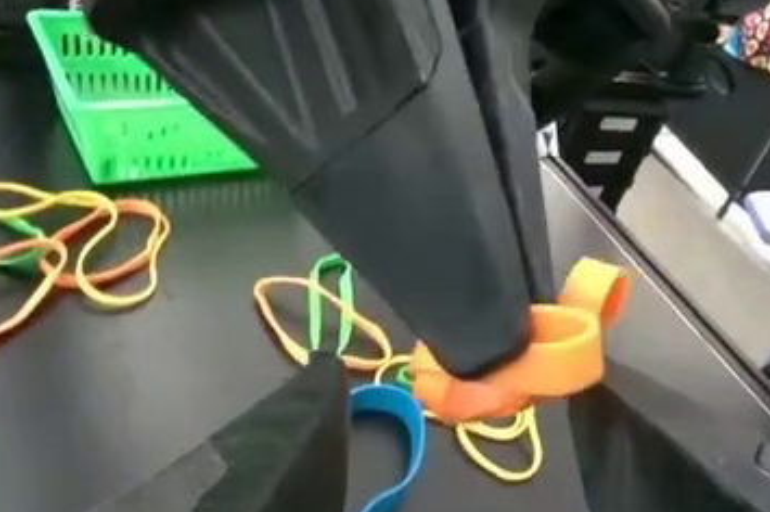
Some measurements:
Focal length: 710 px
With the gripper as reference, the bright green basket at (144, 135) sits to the left.
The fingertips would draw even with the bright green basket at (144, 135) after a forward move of 27.9 cm.
